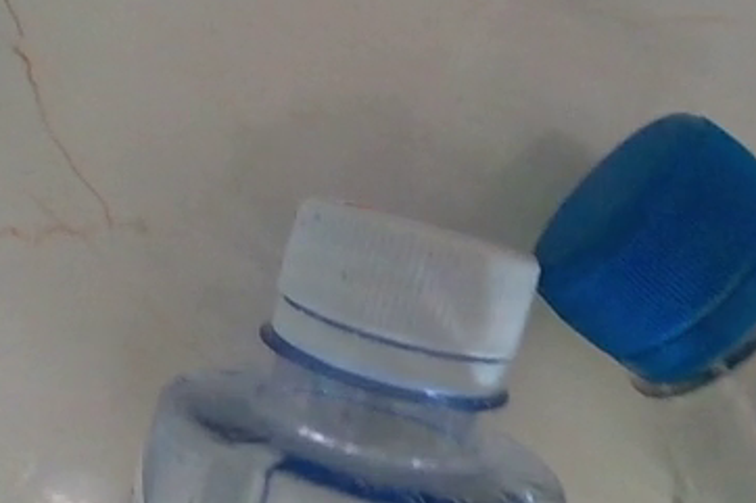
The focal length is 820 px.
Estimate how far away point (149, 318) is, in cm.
13.5
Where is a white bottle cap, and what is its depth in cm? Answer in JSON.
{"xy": [404, 305], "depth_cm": 9.2}
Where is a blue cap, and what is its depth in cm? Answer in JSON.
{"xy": [679, 249], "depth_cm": 9.2}
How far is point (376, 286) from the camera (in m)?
0.092
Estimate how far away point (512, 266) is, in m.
0.093
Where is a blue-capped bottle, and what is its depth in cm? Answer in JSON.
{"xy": [748, 357], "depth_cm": 9.4}
